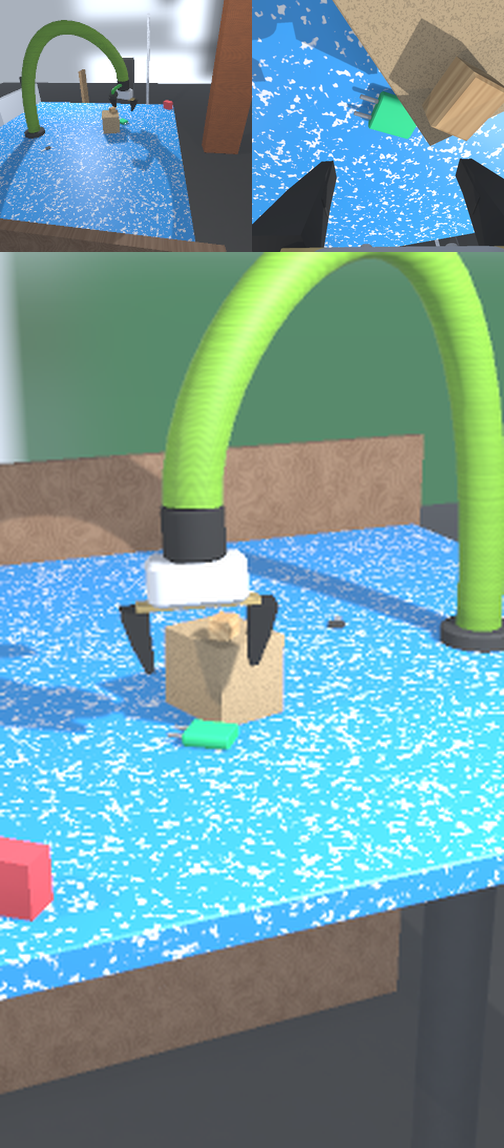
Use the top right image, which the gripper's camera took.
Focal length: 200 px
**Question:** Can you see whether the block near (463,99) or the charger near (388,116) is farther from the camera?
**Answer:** The charger.

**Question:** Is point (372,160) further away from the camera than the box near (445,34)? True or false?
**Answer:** True.

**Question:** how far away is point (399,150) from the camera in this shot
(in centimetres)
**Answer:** 23.8 centimetres.

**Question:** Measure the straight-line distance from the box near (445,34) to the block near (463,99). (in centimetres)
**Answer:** 3.0 centimetres.

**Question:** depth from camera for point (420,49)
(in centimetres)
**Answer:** 9.1 centimetres.

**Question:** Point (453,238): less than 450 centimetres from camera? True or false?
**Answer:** True.

